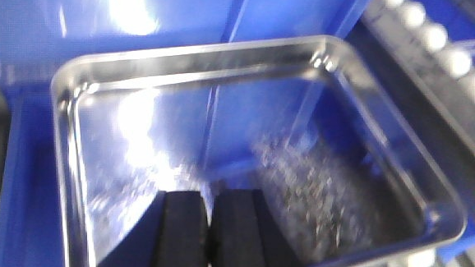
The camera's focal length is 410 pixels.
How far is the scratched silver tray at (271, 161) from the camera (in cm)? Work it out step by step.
Physical size ~ 25.2 cm
Opposite edges: (59, 177), (425, 150)
Apparent size = sqrt((425 - 59)**2 + (177 - 150)**2) = 367 px
Distance = focal length * physical size / apparent size = 410 * 25.2 / 367 = 28.2 cm
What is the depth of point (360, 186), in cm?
32.5
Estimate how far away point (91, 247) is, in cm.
26.7
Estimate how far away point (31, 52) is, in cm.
29.1
